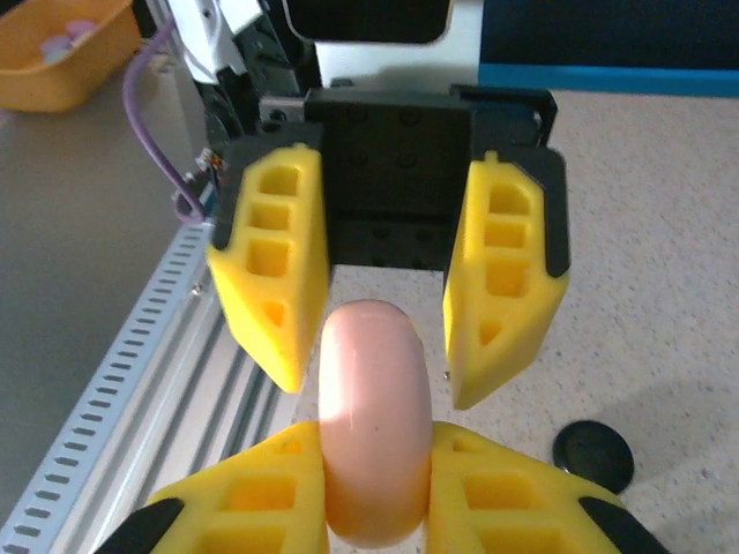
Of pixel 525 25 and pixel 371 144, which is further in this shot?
pixel 525 25

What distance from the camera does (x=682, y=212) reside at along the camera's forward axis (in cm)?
43.2

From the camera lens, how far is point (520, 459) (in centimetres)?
7.4

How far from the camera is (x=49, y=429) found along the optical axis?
340 millimetres

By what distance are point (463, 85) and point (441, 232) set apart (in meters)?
0.049

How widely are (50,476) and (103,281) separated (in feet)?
0.585

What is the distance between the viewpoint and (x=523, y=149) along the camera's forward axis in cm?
12.7

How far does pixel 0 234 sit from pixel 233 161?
0.497 meters

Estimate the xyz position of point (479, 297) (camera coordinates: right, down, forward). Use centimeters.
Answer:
(2.6, 0.4, 10.9)

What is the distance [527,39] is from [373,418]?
0.676 meters

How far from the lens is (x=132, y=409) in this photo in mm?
344

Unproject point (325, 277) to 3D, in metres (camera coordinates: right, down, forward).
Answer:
(-0.015, -0.001, 0.143)

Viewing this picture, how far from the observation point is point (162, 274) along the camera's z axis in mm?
425

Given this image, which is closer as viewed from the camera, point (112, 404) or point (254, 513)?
point (254, 513)

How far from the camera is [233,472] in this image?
2.80 inches

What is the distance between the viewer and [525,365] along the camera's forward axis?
0.372ft

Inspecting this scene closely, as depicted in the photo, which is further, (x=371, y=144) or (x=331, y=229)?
(x=331, y=229)
